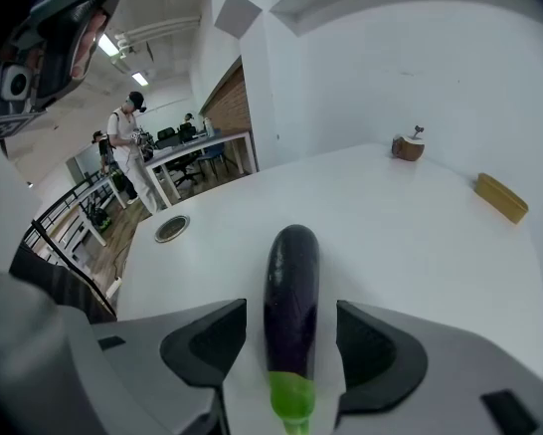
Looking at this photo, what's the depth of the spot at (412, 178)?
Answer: About 25.8 centimeters
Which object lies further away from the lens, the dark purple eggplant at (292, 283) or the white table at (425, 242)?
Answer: The white table
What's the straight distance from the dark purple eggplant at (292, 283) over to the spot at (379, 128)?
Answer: About 69.9 centimeters
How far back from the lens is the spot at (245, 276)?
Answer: About 15.2 centimeters
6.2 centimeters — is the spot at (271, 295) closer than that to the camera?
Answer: No
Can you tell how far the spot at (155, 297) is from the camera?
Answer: About 14.3 centimeters
